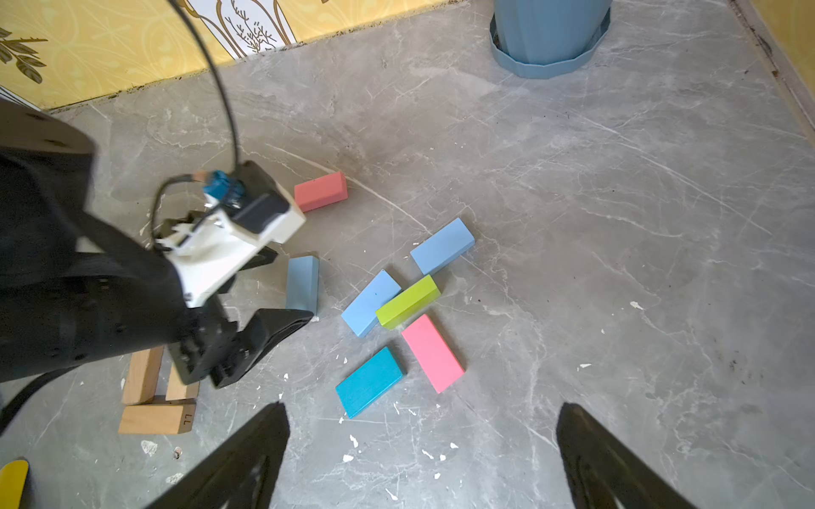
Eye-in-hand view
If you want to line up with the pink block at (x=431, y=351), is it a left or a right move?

right

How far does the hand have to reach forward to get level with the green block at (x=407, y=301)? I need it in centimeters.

~15.4 cm

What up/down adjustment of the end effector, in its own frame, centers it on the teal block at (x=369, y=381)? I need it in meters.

0.121 m down

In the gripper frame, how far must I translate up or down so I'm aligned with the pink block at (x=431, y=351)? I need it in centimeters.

9.8 cm down

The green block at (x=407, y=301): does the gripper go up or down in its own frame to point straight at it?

down

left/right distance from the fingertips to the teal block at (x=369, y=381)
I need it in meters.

0.043 m left

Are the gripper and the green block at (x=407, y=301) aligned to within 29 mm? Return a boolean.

false

